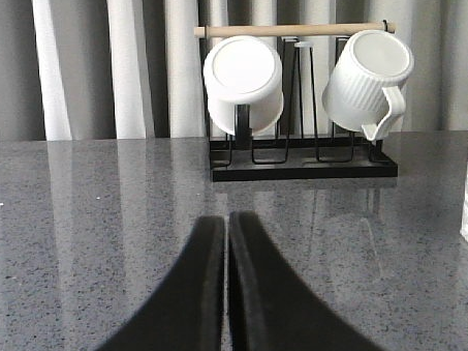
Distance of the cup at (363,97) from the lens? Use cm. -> 56.1 centimetres
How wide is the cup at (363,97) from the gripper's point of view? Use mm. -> 84 millimetres
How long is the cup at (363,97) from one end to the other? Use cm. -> 11.8 centimetres
